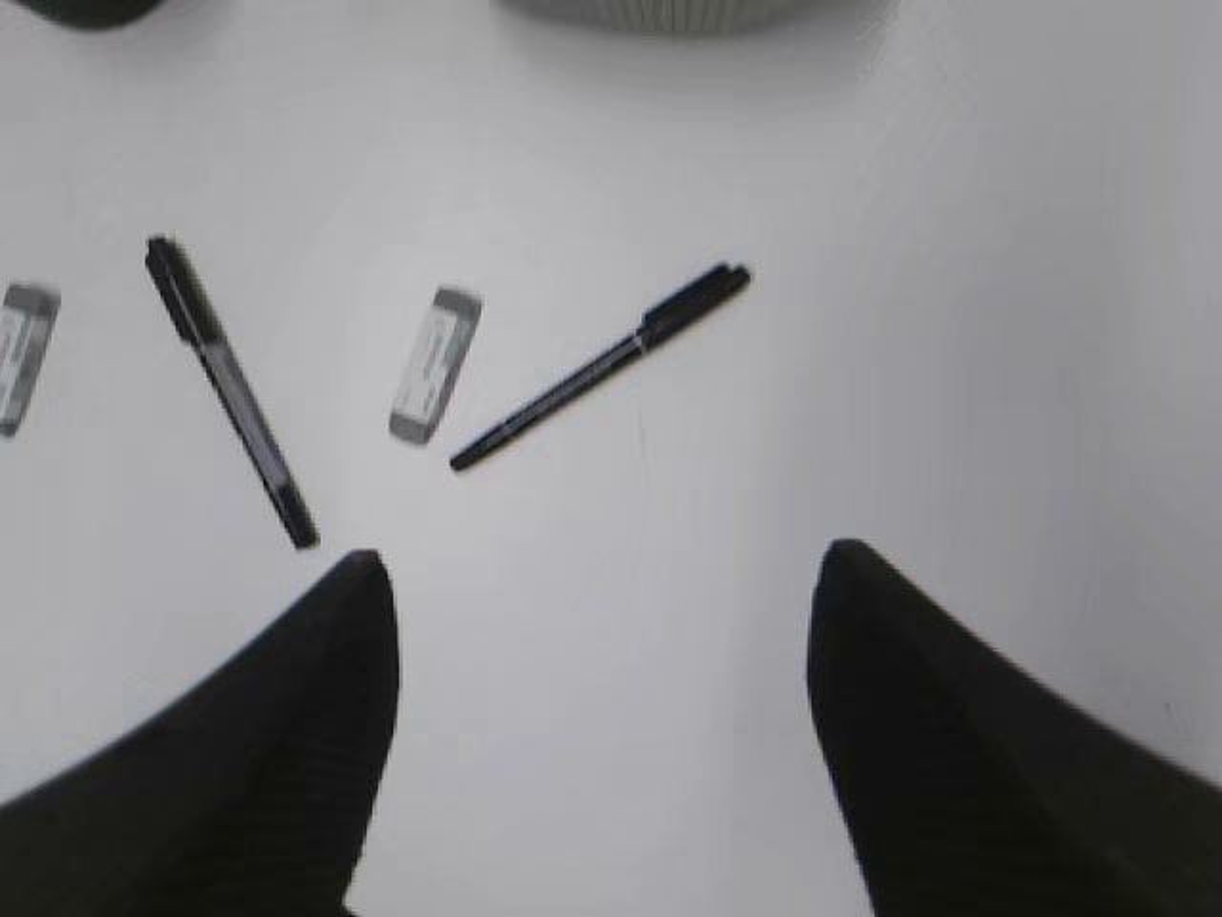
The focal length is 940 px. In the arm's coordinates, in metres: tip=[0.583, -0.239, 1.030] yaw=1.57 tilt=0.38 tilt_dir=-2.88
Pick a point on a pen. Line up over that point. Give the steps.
Pen: pixel (718, 285)
Spot straight below the gripper: (659, 452)
Offset right in the picture ≈ 0.023 m
Offset up in the picture ≈ 0.064 m
Picture right, in the arm's axes = (cos(yaw), sin(yaw)) = (cos(1.57), sin(1.57)) = (0.001, 1.000)
Picture up, in the arm's axes = (-sin(yaw), cos(yaw)) = (-1.000, 0.001)
Move = offset right * picture right + offset up * picture up = 0.023 * (0.001, 1.000) + 0.064 * (-1.000, 0.001) = (-0.064, 0.023) m
New position = tip + move = (0.583, -0.239) + (-0.064, 0.023) = (0.519, -0.216) m
Distance to move = sqrt((-0.064)^2 + 0.023^2) = 0.068 m
Already lined up (within 0.02 m)? 0.068 >= 0.02, so no
